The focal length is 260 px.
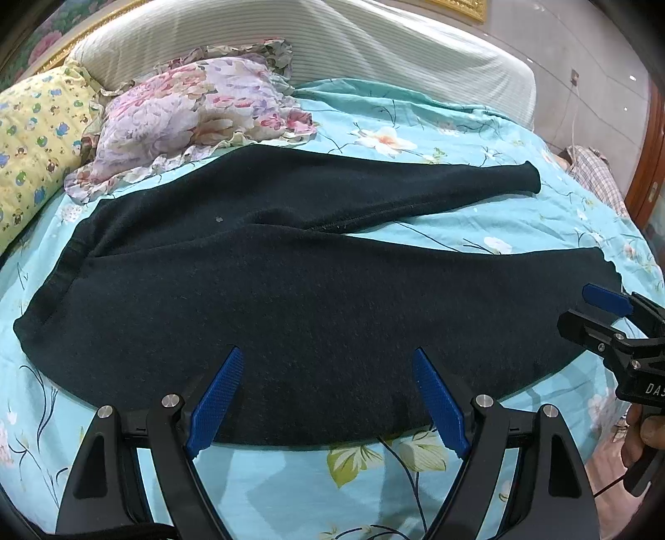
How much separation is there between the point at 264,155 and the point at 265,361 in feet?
0.761

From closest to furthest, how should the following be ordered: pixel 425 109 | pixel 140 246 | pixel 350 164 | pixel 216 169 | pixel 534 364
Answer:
1. pixel 534 364
2. pixel 140 246
3. pixel 216 169
4. pixel 350 164
5. pixel 425 109

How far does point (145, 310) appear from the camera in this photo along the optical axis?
0.520 ft

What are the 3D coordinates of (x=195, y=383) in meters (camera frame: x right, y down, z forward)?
(-0.048, 0.038, 0.081)

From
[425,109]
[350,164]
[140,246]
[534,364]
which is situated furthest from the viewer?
[425,109]

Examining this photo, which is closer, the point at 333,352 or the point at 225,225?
the point at 333,352

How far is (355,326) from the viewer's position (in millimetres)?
162

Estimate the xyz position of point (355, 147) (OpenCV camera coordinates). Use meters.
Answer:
(0.048, -0.216, 0.377)

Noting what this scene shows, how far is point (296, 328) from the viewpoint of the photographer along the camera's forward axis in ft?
0.521

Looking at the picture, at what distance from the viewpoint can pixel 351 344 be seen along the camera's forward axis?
15.4cm

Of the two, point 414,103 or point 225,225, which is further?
point 414,103

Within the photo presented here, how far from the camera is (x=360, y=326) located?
162mm

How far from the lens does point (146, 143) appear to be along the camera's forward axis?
30.4 cm

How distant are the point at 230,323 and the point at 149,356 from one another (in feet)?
0.210

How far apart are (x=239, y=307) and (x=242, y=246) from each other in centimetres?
5.6

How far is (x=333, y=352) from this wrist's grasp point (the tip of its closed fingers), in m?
0.022

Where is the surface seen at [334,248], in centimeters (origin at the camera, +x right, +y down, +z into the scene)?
(0.7, -2.4, 20.1)

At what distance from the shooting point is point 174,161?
12.77 inches

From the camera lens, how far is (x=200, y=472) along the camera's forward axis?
99 millimetres

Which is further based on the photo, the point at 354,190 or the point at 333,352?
the point at 354,190

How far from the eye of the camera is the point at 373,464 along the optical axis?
11.1cm

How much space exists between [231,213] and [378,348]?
0.596 ft

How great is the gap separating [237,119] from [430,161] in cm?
32.3

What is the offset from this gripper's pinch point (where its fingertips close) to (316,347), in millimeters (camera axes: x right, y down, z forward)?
(-6, 6, 21)

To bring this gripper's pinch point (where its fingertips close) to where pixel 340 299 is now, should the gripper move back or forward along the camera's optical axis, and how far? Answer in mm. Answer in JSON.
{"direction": "forward", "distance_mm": 43}

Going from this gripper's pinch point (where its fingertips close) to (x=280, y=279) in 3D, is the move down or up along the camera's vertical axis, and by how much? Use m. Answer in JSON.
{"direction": "up", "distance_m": 0.035}

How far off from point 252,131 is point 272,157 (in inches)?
5.77
